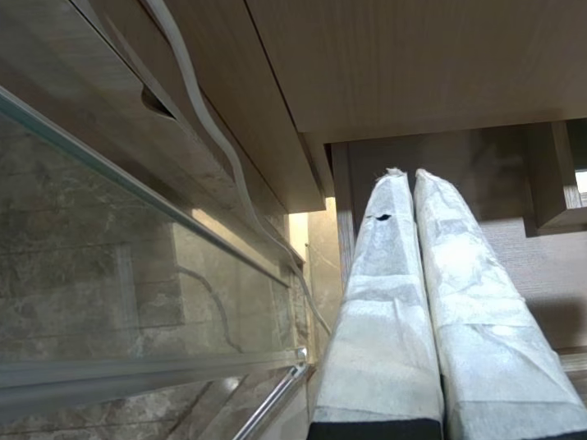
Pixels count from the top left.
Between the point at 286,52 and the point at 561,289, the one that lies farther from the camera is the point at 561,289.
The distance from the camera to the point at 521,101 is 405mm.
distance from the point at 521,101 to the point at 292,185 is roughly 244mm
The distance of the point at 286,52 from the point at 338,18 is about 42mm.
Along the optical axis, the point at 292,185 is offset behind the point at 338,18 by 278mm.
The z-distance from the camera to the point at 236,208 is 490mm.
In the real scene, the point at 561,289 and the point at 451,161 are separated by 205mm, point to point.
